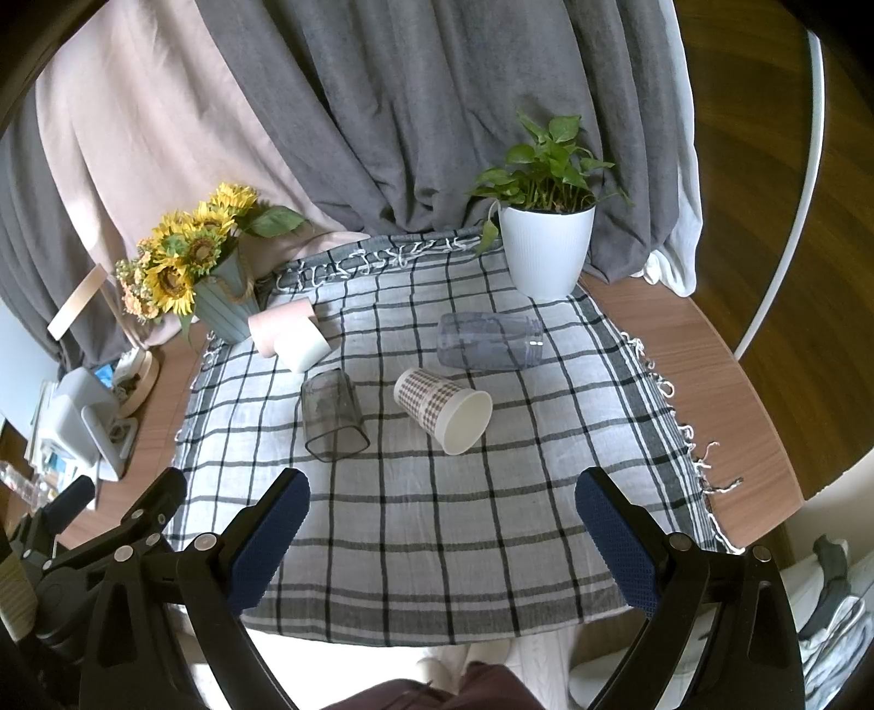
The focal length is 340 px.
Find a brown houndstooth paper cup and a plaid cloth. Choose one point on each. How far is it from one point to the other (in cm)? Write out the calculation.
Brown houndstooth paper cup: at (453, 413), depth ≈ 31.2 cm
Plaid cloth: at (417, 545), depth ≈ 29.8 cm
Difference across the image ≈ 13.6 cm
Depth difference = 31.2 - 29.8 = 1.4 cm
Straight-line distance = sqrt(difference across the image^2 + depth difference^2) = sqrt(13.6^2 + 1.4^2) = 13.7 cm
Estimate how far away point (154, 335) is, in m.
0.618
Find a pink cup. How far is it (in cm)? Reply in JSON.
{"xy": [268, 324], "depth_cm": 45.6}
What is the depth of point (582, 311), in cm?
46.2
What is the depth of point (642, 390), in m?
0.363
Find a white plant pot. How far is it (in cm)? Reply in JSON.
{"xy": [544, 247], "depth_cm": 40.7}
